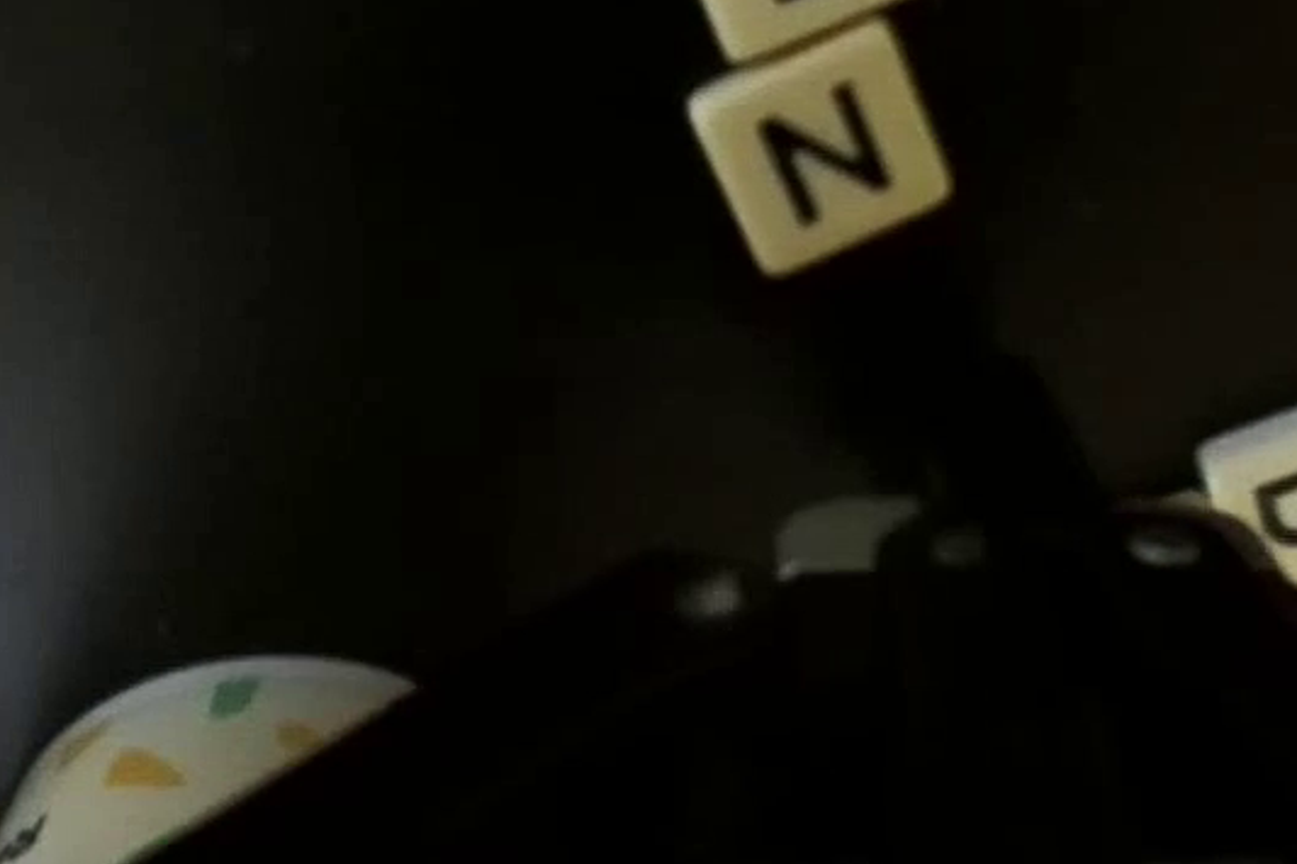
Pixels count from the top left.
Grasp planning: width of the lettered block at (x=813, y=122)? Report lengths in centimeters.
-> 1.9 cm.
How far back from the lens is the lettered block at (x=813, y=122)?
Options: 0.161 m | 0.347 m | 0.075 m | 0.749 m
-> 0.161 m
